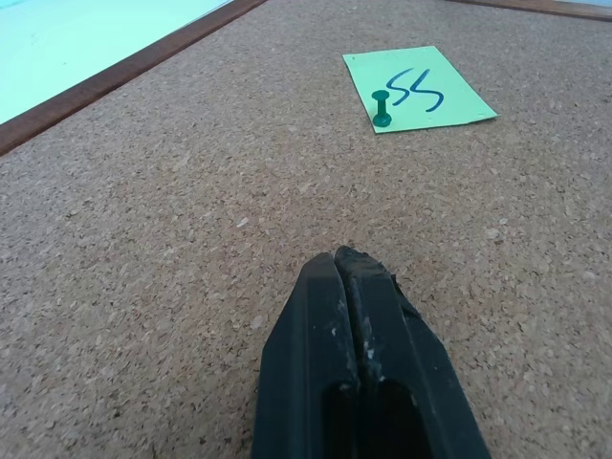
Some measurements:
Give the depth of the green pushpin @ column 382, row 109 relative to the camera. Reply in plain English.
It's about 0.153 metres away.

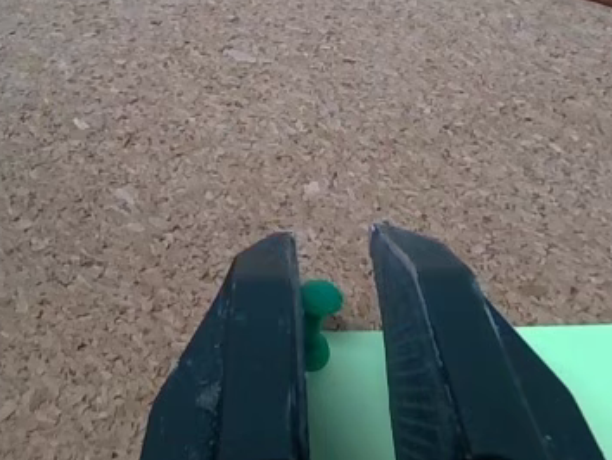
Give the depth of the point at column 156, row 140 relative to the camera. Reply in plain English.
It's about 0.140 metres away.

